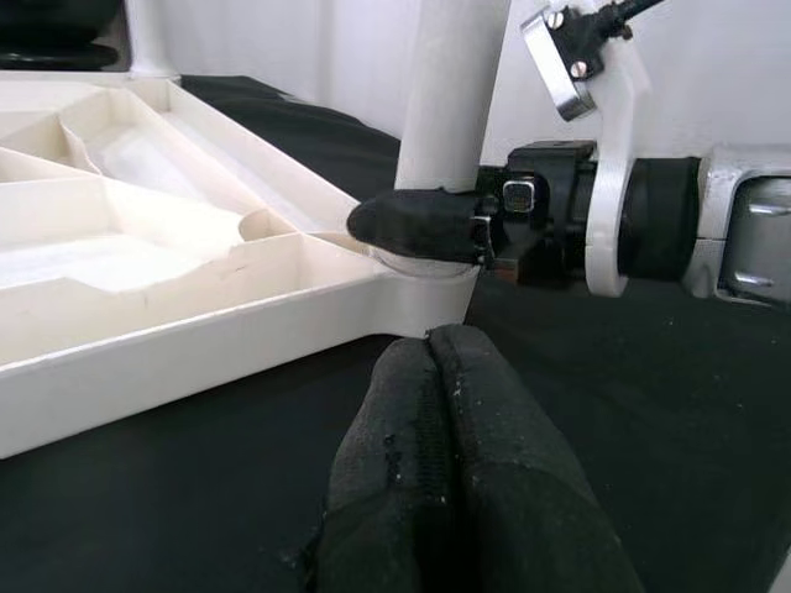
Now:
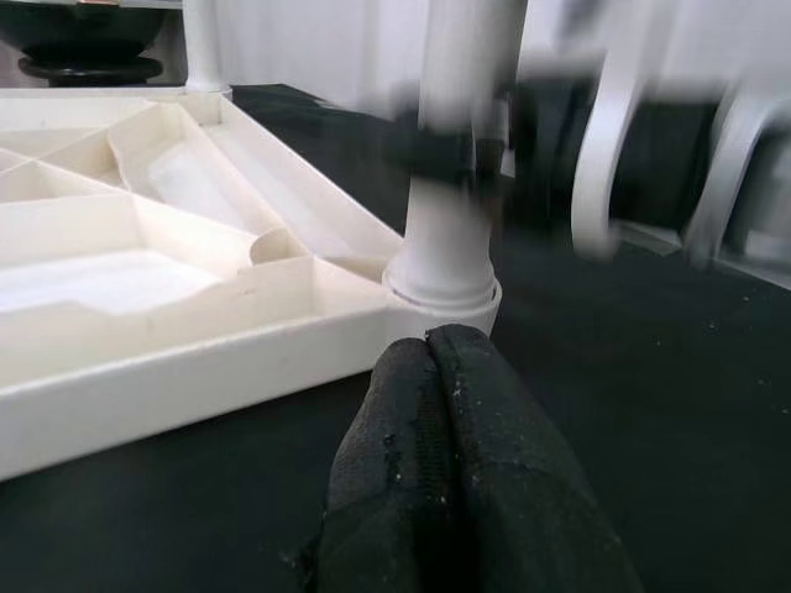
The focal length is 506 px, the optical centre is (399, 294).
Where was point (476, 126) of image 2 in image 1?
moved
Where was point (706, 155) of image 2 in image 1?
moved
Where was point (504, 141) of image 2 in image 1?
moved
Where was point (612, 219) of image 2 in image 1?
moved
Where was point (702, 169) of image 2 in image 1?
moved
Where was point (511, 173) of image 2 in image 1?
moved
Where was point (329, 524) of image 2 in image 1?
on the gripper
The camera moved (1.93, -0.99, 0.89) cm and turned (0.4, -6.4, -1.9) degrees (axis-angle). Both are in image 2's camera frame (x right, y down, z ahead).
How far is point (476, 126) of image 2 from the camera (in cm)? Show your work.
Match in image 1: it moved, so can't triangulate
Depth by eye ≈ 16.3 cm
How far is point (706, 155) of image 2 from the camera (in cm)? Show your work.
Match in image 1: it moved, so can't triangulate
Depth by eye ≈ 14.6 cm
